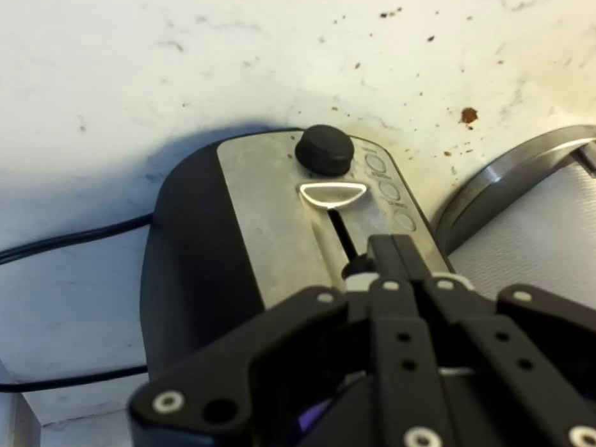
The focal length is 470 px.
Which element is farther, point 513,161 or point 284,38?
point 513,161

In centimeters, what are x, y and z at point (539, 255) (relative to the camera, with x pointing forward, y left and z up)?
(33.5, -17.4, -2.3)

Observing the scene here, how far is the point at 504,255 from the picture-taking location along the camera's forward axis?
35.3 cm

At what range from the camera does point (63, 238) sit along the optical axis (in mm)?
279

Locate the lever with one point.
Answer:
[354,267]

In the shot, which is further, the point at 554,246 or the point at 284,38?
the point at 554,246

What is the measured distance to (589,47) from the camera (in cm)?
28.4

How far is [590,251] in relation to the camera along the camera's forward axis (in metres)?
0.313

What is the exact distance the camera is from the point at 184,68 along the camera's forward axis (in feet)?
0.731

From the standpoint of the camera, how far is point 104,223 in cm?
28.2

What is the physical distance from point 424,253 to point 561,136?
0.199 m

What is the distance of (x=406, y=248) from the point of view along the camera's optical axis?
0.156 metres

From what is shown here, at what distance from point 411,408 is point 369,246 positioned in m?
0.089

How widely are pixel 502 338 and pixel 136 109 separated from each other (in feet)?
0.652

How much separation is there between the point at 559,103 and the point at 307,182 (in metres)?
0.208

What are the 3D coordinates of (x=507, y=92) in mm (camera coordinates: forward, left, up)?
(294, -132, 83)

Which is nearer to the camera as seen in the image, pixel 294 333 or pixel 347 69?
pixel 294 333

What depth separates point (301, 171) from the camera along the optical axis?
224 mm
